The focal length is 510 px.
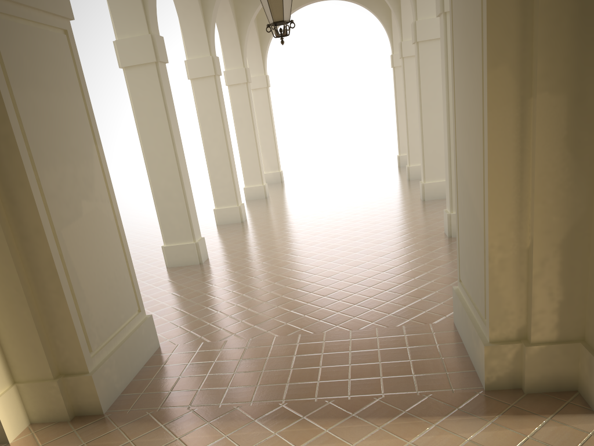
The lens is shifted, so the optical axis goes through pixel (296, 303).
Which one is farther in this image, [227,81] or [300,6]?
[300,6]

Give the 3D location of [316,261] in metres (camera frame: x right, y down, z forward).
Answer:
(0.34, -0.74, 8.82)

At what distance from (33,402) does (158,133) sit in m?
5.78

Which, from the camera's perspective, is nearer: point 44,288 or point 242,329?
point 44,288

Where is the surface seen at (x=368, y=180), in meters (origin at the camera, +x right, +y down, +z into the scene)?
(2.43, -4.21, 17.36)

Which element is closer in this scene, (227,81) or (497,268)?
(497,268)

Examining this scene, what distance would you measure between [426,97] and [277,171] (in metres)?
9.34

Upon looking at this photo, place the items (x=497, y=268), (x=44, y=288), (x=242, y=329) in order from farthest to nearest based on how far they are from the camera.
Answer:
(x=242, y=329) > (x=44, y=288) > (x=497, y=268)

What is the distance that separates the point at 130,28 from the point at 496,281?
7597mm

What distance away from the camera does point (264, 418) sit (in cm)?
439

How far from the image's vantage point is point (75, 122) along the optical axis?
491cm

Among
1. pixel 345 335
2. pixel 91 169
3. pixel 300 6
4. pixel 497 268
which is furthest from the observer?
pixel 300 6

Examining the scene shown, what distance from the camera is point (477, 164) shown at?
4048 millimetres

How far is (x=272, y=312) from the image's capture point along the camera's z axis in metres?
6.78

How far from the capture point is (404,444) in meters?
3.80

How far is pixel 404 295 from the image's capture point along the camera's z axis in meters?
6.69

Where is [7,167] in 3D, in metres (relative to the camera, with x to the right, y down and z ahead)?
(-2.36, -1.11, 4.13)

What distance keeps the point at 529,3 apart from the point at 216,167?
10.3 metres

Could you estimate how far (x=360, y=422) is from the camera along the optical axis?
13.6 feet

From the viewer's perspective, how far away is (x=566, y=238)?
376 cm

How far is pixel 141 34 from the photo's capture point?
27.7ft

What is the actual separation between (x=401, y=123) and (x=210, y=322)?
15.2 meters

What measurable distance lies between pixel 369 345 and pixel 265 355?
1.14 metres
